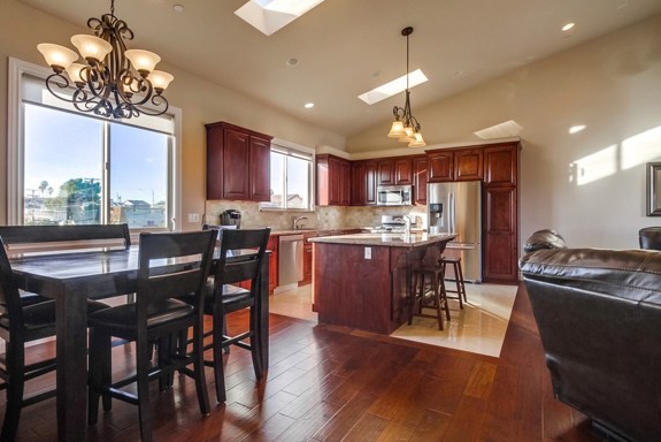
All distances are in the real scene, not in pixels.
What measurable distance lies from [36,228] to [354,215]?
5.87 meters

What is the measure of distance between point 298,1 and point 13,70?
103 inches

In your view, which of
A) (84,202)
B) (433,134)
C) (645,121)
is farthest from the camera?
(433,134)

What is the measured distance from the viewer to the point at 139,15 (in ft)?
10.6

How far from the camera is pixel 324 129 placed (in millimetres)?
6930

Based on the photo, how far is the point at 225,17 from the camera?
3474mm

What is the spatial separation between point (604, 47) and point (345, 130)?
175 inches

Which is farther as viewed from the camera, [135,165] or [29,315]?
[135,165]

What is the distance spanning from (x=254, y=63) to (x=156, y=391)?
3.72 m

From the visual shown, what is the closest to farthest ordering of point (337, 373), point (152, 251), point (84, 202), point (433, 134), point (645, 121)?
point (152, 251)
point (337, 373)
point (84, 202)
point (645, 121)
point (433, 134)

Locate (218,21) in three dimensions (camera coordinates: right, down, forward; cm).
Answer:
(-112, -200, 350)

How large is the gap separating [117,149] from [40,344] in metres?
1.95

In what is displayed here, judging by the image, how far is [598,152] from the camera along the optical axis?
17.8 feet

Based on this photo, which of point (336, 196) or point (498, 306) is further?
point (336, 196)

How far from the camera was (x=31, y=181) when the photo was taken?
3020 mm

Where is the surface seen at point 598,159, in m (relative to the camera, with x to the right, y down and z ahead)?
(4.20, -0.96, 5.43)

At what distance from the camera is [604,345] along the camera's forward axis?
1467mm

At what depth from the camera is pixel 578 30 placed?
5.09m

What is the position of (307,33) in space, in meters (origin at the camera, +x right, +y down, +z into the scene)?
(-0.26, -2.14, 4.00)

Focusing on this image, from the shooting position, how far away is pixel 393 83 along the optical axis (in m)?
5.86

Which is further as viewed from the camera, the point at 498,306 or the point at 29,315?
the point at 498,306

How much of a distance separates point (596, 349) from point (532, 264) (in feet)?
1.41

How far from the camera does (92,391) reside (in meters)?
1.74
